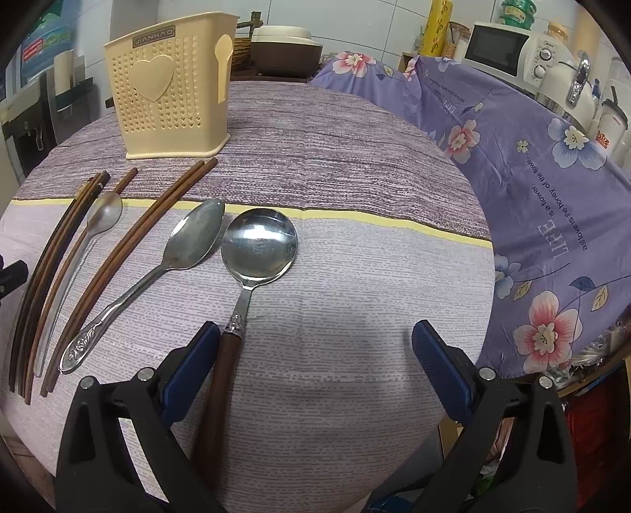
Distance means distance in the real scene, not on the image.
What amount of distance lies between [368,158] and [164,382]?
27.0cm

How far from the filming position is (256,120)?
306mm

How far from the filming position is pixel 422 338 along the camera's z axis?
101mm

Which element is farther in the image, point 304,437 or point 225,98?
point 225,98

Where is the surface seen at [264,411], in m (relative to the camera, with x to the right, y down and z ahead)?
(-0.024, 0.071, 0.092)

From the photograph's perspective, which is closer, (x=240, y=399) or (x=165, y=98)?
(x=240, y=399)

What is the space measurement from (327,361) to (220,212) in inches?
4.33

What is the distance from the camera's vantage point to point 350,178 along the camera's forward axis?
22.6 centimetres

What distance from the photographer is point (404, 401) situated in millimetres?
101

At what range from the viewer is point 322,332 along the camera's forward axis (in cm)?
12.3

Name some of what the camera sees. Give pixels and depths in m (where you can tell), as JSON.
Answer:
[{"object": "steel spoon", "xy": [185, 244], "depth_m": 0.136}, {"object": "microwave", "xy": [501, 43]}, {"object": "purple flowered cloth", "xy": [532, 165]}, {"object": "brown handle", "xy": [224, 376], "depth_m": 0.095}]

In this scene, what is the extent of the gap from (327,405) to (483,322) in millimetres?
127

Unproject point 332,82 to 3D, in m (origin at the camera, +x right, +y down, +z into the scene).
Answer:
(0.053, -0.554, 0.637)

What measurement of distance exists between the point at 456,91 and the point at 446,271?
2.634ft

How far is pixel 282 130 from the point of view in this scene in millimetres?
284

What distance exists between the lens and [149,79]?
0.146 m

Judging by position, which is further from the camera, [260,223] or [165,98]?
[165,98]

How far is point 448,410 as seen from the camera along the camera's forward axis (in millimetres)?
65
